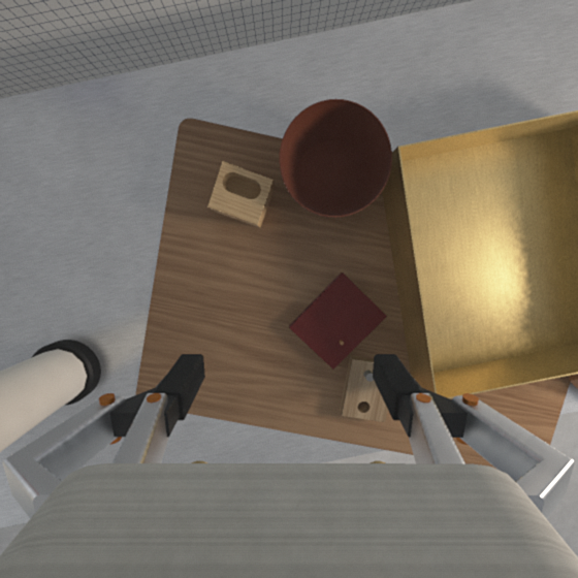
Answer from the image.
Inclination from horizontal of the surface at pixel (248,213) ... 0°
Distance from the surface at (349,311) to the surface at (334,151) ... 21.6 centimetres
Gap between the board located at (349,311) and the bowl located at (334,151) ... 7.9 centimetres
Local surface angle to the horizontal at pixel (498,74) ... 0°
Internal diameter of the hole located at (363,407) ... 1.8 centimetres
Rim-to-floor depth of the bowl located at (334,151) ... 6.0 centimetres
